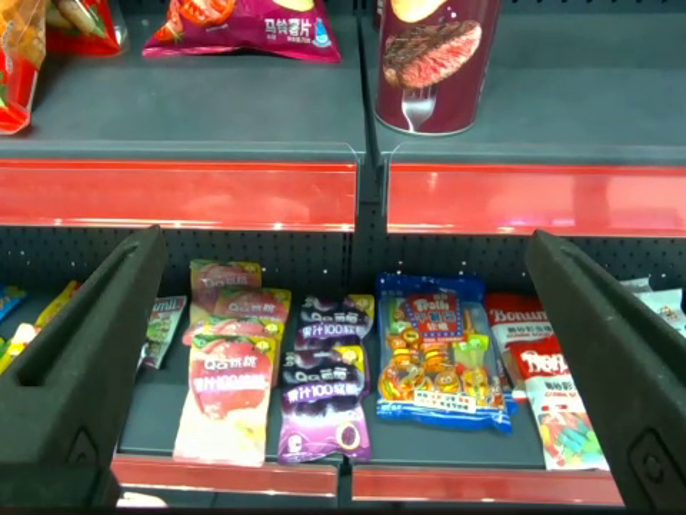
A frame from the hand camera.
The image puts the pink bag at (239, 26) at a depth of 15 inches.
The straight-line distance between the pink bag at (239, 26) and pixel (493, 434) is 21 inches.
Taking depth into account, pixel (62, 338) and the shelf at (215, 116) are 10 inches apart.
The camera is separated from pixel (256, 484) by 22 inches.
The shelf at (215, 116) has a depth from the camera of 12 inches.
From pixel (256, 484) to pixel (538, 218) it is 18 inches.
